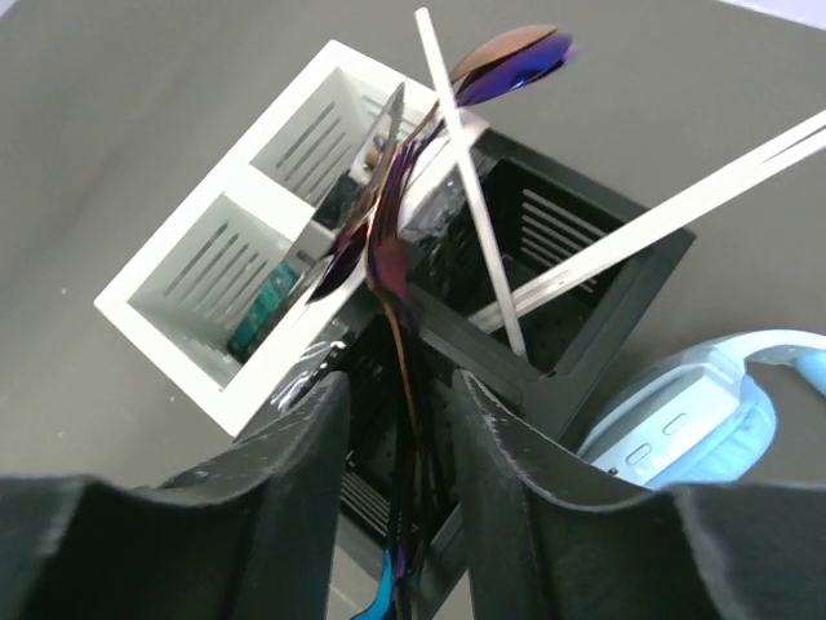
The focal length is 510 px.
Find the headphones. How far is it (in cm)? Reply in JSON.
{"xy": [692, 420], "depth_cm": 22.2}
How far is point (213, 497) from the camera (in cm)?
6.0
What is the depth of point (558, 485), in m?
0.07
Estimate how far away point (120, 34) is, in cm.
50.8
